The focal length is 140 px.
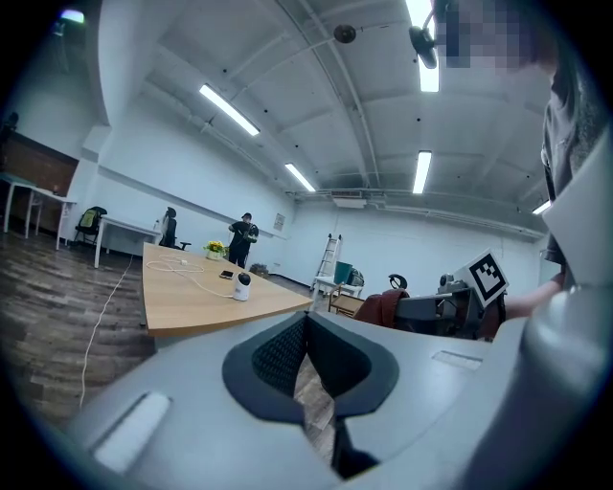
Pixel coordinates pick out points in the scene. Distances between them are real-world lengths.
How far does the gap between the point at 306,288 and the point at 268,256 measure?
65.96 inches

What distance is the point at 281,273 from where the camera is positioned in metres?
5.202

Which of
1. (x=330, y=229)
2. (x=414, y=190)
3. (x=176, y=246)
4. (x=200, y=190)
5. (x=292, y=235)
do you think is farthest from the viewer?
(x=292, y=235)

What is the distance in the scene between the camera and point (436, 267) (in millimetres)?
2987

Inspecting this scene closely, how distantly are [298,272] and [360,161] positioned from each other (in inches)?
148.69

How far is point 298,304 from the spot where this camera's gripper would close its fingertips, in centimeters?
66.0

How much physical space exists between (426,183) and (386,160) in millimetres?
1318

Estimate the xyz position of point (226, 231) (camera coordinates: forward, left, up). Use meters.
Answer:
(3.595, 2.106, 0.300)

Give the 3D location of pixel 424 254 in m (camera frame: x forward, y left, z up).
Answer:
(3.218, -3.174, -0.315)

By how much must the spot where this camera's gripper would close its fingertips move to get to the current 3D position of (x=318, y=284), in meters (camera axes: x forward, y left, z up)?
(1.888, -0.177, -0.548)

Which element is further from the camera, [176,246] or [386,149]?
[386,149]

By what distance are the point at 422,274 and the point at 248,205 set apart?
511.0 centimetres

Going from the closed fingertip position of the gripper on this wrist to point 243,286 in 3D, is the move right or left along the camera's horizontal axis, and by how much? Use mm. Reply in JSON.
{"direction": "left", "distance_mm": 269}

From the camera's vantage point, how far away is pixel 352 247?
4240mm

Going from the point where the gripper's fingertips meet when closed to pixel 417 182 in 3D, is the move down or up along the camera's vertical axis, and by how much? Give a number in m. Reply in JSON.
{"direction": "up", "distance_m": 1.186}

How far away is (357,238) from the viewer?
13.893ft

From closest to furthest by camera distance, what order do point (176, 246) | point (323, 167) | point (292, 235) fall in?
point (176, 246), point (323, 167), point (292, 235)

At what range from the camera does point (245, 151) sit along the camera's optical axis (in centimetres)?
303.9

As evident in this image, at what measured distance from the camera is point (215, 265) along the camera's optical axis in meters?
1.041

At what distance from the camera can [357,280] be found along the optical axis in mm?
1989

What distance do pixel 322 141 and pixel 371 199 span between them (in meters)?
1.985

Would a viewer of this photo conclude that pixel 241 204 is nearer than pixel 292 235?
Yes

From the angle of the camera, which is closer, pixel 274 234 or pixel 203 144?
pixel 203 144

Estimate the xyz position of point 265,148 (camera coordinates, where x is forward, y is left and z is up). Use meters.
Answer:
(3.193, 0.988, 2.342)

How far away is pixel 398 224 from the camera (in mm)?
3727

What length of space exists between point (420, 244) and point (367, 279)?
1.778m

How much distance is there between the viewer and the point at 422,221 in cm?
339.3
